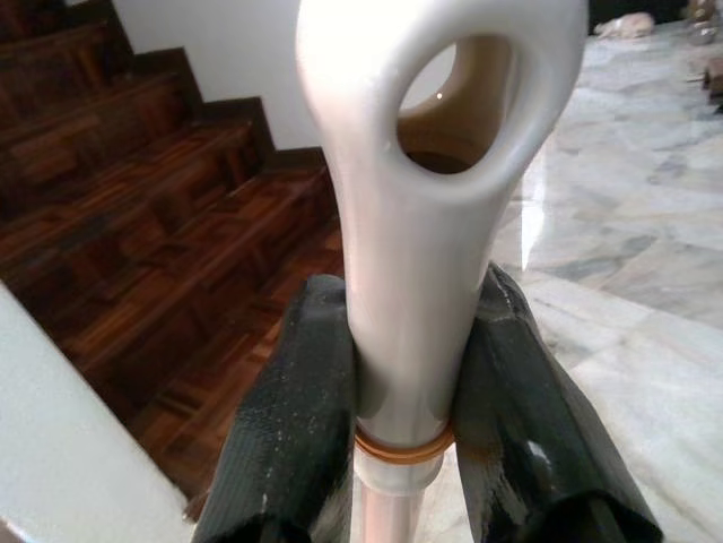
- Find the distance between the white broom handle at (424, 226) and point (623, 361).
a. 53.1 cm b. 112.2 cm c. 237.3 cm
- b
- How much distance separates the camera from point (17, 321)?
a. 73.3 cm b. 50.9 cm
- b
- How much distance separates the camera from the white broom handle at (424, 226)?
a. 3.7 cm b. 5.7 cm c. 8.9 cm
- b
